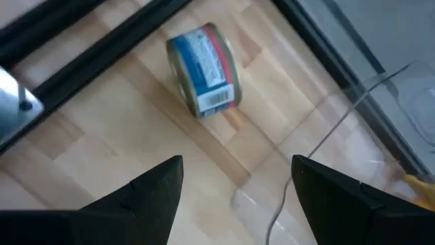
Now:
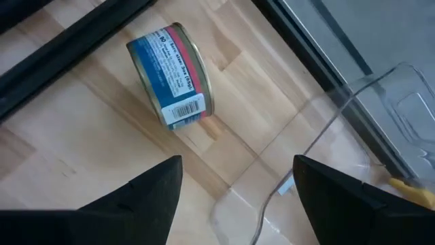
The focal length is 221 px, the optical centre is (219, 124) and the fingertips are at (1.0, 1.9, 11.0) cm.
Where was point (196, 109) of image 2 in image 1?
[226, 99]
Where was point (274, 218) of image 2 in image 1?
[290, 205]
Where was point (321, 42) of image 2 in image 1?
[337, 42]
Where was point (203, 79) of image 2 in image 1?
[233, 72]
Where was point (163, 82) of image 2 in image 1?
[200, 73]
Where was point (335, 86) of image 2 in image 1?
[350, 84]
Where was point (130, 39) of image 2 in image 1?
[166, 38]
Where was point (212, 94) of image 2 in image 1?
[240, 86]
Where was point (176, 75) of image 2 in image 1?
[211, 68]
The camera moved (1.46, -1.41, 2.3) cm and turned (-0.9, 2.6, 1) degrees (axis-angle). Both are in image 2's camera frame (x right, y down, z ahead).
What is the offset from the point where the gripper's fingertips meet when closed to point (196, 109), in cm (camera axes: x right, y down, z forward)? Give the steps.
Match in image 1: (226, 99)
Lens distortion: small
With the camera's turn undone = (226, 99) rotated by (0.9, -2.6, -1) degrees = (216, 95)
Shift in x = 216 - 196 = 20 px
Pixels from centre = 216 - 219 = -3 px
Depth = (focal length * move right - pixels from centre * move ahead) / shift = (221 * 1.46 - (-3) * 2.3) / 20 = (322.66 - (-6.9)) / 20 = 329.56 / 20 = 16.5 cm
Right of the camera = (x - centre x) * depth / focal length = (196 - 219) * 16.5 / 221 = -1.7 cm
Down from the camera = (y - centre y) * depth / focal length = (109 - 124) * 16.5 / 221 = -1.1 cm
Offset = (right, down, depth) - fingertips = (-1.7, -1.1, 16.5) - (1.0, 1.9, 11.0) = (-2.7, -3.0, 5.5) cm
Would the fingertips close on that exact spot? no
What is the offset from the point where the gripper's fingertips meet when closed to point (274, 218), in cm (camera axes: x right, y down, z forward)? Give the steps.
Match in image 1: (290, 205)
Lens distortion: small
With the camera's turn undone = (290, 205) rotated by (0.9, -2.6, -1) degrees = (280, 199)
Shift in y = 199 - 218 = -19 px
Pixels from centre = 199 - 124 = 75 px
Depth = (focal length * move down - pixels from centre * move ahead) / shift = (221 * (-1.41) - 75 * 2.3) / (-19) = (-311.61 - 172.5) / (-19) = -484.11 / (-19) = 25.5 cm
Right of the camera = (x - centre x) * depth / focal length = (274 - 219) * 25.5 / 221 = 6.3 cm
Down from the camera = (y - centre y) * depth / focal length = (218 - 124) * 25.5 / 221 = 10.8 cm
Offset = (right, down, depth) - fingertips = (6.3, 10.8, 25.5) - (1.0, 1.9, 11.0) = (5.3, 8.9, 14.5) cm
Would the fingertips close on that exact spot? no
